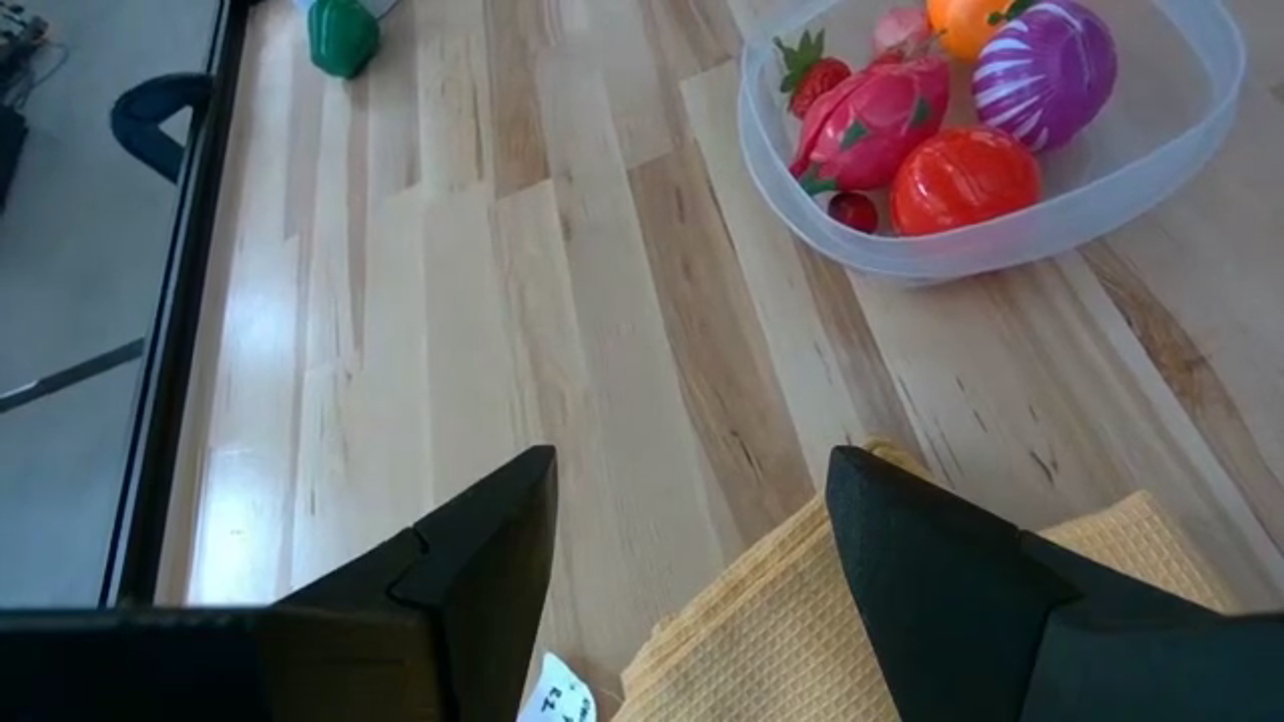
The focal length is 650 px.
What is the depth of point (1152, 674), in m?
0.048
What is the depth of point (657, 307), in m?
0.330
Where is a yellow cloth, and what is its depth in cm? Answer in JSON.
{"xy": [759, 654], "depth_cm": 21.4}
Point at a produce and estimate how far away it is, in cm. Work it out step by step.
Location: (1046, 73)
Edge pixels: (993, 37), (1100, 109)
Apparent span = √((1100 − 993)² + (109 − 37)²) = 129 px
Physical span ≈ 5.0 cm
Distance from the camera = focal length × physical span ÷ apparent span = 650 × 5.0 ÷ 129 = 25.2 cm
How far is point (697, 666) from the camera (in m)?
0.225
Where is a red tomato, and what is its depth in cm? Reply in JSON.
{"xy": [966, 181], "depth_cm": 25.5}
